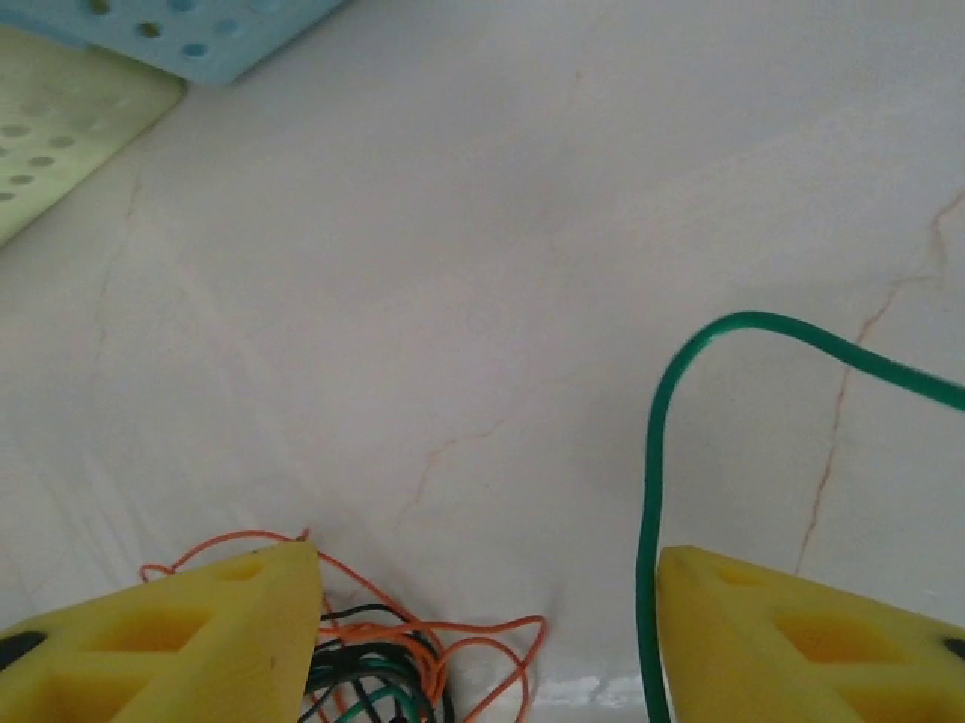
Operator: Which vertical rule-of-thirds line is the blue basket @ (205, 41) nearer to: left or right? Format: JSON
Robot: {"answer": "left"}
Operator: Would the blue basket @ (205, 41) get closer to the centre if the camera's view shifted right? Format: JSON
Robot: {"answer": "no"}
